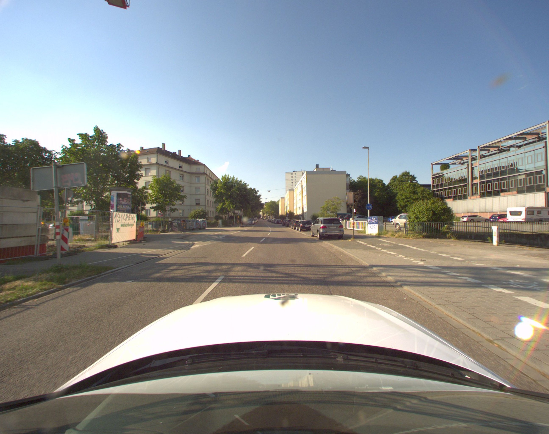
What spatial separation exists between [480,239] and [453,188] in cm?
5828

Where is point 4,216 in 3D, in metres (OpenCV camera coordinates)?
(-11.16, 0.04, 8.36)

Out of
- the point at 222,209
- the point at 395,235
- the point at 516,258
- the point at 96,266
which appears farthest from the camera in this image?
the point at 222,209

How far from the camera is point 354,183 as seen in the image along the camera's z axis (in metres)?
68.3

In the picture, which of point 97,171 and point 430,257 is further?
point 97,171

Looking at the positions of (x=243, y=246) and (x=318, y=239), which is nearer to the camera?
(x=243, y=246)

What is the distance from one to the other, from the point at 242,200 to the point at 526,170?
176 ft

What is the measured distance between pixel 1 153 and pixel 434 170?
272ft

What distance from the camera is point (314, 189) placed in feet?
206

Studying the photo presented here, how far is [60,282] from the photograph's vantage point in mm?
5040

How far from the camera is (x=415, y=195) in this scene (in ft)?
185

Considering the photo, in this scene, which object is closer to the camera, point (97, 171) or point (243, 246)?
point (243, 246)

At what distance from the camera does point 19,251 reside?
9435mm

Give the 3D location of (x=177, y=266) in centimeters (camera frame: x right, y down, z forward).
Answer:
(-343, 169, 700)

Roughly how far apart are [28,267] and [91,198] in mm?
12136

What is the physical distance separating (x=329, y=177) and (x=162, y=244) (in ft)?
185

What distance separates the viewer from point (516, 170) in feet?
128

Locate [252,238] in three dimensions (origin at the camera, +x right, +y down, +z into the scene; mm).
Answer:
(-2117, 1856, 16782)

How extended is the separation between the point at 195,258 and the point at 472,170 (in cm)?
6421

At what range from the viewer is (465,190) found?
164 ft

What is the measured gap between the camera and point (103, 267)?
21.4ft

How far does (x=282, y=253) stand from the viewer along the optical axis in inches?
365

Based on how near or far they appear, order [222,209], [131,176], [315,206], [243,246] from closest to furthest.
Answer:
[243,246]
[131,176]
[222,209]
[315,206]
